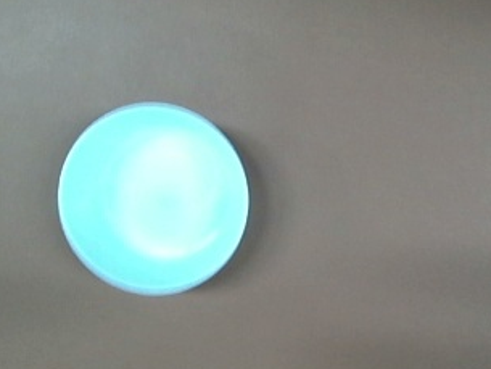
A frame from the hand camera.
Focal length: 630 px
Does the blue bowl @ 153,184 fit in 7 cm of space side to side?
no
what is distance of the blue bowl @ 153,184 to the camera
about 42.7 cm
